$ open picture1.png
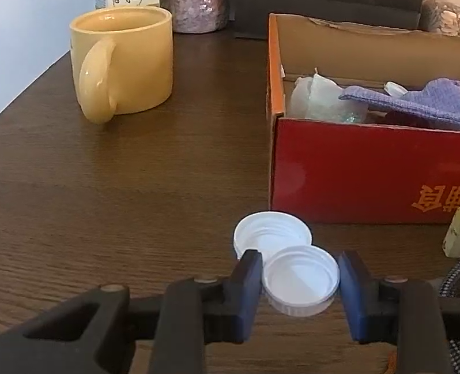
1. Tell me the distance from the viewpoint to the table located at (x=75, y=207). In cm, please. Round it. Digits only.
27
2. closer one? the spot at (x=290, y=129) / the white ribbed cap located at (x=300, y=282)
white ribbed cap located at (x=300, y=282)
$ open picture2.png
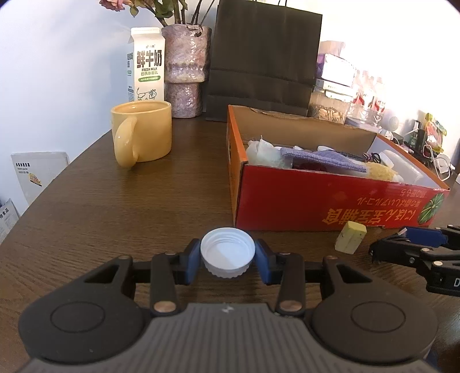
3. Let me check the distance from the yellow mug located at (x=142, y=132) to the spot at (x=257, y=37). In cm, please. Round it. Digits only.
36
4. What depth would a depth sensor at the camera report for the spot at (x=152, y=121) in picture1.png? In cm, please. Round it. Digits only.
37
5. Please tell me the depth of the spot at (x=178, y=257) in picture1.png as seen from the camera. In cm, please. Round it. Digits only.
24
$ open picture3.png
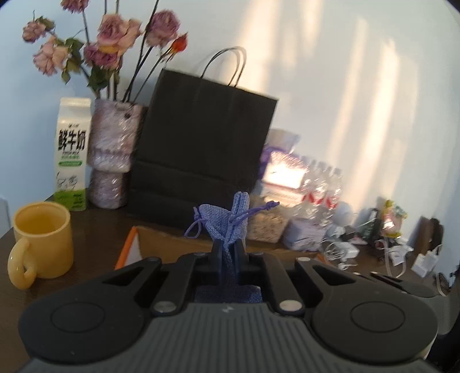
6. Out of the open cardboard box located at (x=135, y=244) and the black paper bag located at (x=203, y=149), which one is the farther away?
black paper bag
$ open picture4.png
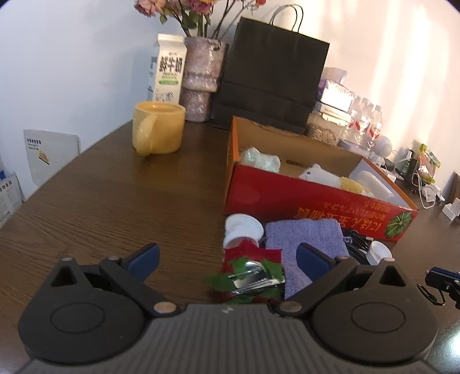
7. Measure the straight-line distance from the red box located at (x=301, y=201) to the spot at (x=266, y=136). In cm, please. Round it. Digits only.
23
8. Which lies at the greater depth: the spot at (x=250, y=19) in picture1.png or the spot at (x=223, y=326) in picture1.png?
spot at (x=250, y=19) in picture1.png
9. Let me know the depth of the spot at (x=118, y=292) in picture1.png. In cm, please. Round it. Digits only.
10
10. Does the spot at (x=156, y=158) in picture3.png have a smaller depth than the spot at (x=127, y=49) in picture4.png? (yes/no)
yes
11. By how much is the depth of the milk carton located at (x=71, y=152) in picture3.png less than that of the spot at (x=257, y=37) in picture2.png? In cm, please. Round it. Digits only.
7
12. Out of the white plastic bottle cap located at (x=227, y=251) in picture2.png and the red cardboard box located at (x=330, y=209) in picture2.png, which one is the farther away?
red cardboard box
